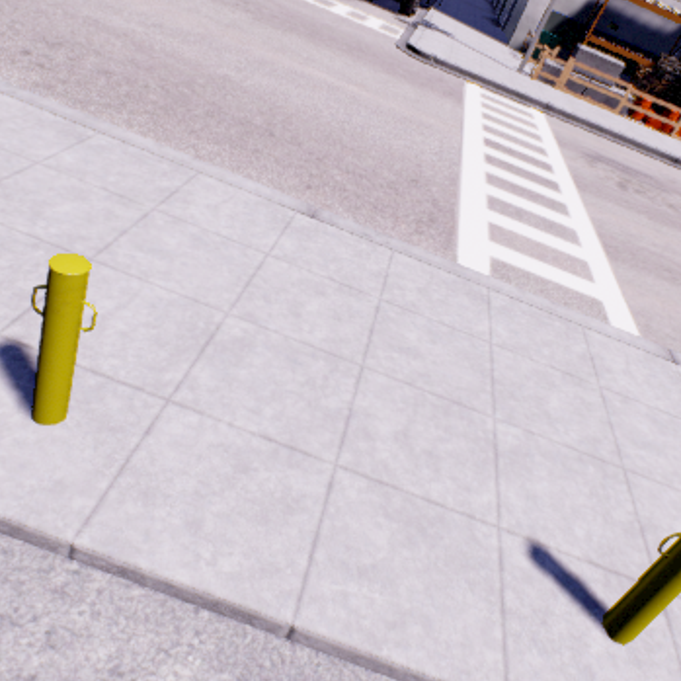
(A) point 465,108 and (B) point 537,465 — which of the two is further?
(A) point 465,108

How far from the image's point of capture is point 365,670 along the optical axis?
377cm

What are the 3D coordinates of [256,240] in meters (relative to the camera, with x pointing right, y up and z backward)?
(-0.91, 1.12, -6.84)

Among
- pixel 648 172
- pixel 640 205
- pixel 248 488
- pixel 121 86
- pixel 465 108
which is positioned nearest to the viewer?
pixel 248 488

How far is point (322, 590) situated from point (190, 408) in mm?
1593

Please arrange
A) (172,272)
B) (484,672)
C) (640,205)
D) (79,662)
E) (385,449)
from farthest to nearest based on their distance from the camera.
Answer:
(640,205) → (172,272) → (385,449) → (484,672) → (79,662)

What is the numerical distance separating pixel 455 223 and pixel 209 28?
8792 mm

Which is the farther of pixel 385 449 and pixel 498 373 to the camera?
pixel 498 373

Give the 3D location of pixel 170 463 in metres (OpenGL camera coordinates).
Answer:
(-1.10, -0.78, -4.24)

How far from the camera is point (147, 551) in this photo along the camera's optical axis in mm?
3734

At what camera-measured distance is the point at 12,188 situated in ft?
20.0

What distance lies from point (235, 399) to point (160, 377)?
0.57 m

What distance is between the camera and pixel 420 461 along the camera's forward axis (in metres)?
5.01

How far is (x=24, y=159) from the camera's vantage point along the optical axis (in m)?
6.58

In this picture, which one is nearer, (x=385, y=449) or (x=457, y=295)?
(x=385, y=449)

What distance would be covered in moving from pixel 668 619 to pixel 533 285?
17.2ft

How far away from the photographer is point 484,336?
22.5 ft

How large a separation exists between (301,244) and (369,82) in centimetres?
1016

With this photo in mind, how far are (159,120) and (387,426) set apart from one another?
646 centimetres

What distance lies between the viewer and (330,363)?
5590 mm

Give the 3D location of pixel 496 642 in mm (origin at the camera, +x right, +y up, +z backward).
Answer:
(971, -1839, -4001)

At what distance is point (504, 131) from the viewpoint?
16.3 m

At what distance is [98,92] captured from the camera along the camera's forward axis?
926 cm
